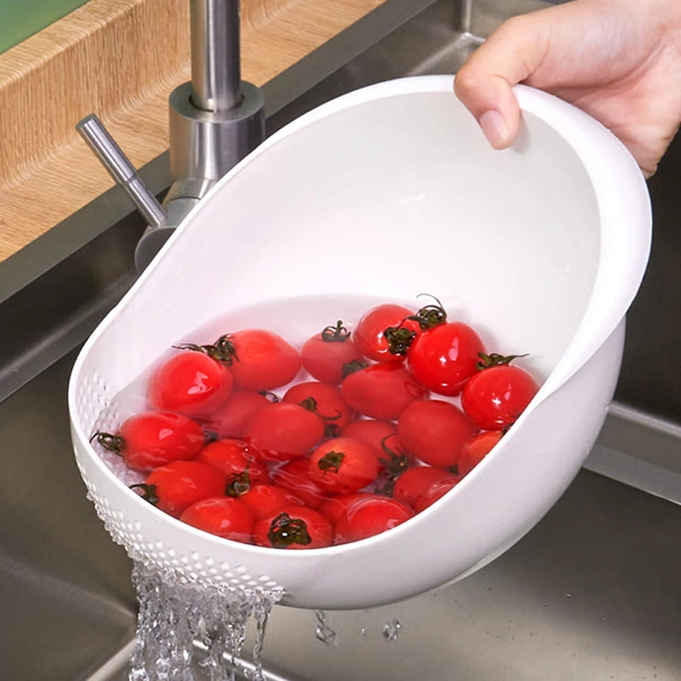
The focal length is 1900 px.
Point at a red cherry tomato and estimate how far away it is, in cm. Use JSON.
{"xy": [154, 439], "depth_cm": 77.6}
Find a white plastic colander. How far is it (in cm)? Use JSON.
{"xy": [397, 243], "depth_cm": 89.7}
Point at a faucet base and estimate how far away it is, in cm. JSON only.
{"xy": [212, 136], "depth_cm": 91.0}
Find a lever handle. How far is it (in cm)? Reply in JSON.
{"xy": [121, 168], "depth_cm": 88.1}
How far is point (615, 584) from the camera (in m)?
1.127
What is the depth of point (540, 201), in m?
0.846
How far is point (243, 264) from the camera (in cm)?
86.5
